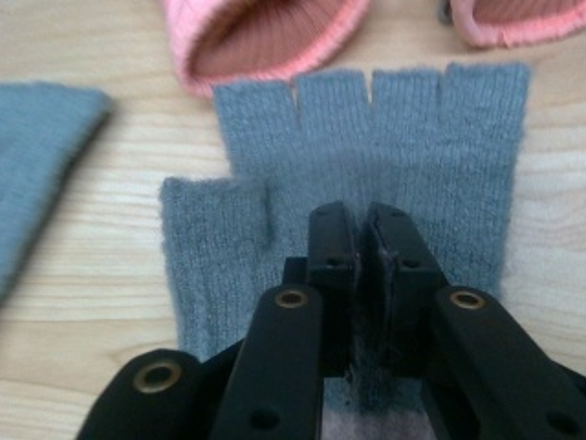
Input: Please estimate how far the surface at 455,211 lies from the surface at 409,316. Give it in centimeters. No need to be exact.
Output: Approximately 5 cm
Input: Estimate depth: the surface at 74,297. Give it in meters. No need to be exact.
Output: Approximately 0.15 m
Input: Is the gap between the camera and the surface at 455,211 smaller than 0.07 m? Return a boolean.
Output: False
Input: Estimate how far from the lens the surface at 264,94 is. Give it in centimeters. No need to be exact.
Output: Approximately 14 cm
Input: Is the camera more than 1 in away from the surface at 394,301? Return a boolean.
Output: True
